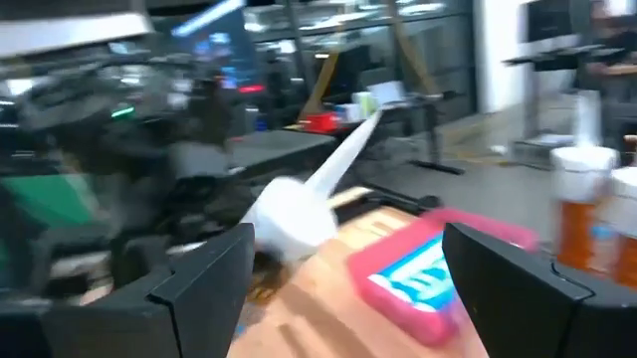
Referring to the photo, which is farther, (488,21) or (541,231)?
(488,21)

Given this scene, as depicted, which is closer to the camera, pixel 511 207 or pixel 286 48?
pixel 511 207

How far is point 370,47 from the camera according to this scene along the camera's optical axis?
413.9 centimetres

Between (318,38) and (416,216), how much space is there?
11.885 feet

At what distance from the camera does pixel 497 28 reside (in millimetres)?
4288

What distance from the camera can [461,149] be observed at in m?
3.907

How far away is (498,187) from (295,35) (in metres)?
2.780

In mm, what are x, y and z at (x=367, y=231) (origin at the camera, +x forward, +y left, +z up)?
(772, -104, -124)

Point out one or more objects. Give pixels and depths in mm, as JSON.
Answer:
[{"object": "nozzle", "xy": [320, 191], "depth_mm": 199}]

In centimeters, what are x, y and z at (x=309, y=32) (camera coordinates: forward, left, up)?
(386.6, 18.2, 177.2)

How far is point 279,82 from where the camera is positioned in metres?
3.877

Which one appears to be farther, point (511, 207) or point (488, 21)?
point (488, 21)

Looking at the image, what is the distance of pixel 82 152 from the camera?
0.246 metres

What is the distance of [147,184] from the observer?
0.256 meters

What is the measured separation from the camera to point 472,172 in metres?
3.195

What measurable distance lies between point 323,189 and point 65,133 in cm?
20.2

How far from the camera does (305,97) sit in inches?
156.40

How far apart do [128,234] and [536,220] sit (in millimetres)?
2519
